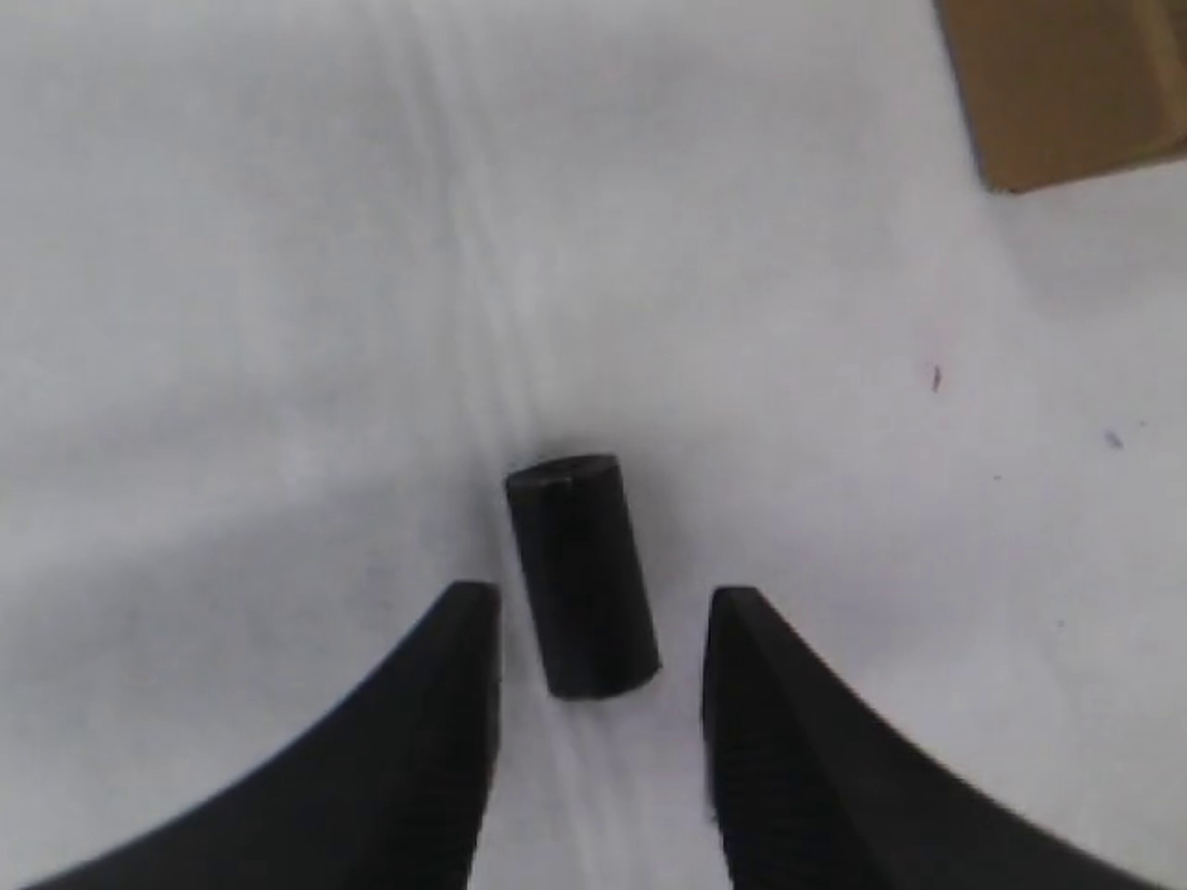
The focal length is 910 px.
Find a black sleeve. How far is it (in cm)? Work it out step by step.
Pixel: (583, 575)
Opposite edges: (558, 458), (608, 698)
Apparent size = √((608 − 558)² + (698 − 458)²) = 245 px
Physical size ≈ 3.5 cm
Distance from the camera = focal length × physical size / apparent size = 910 × 3.5 / 245 = 13.0 cm
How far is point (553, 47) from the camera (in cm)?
14.2
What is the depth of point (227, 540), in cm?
13.1
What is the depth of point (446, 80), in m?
0.137
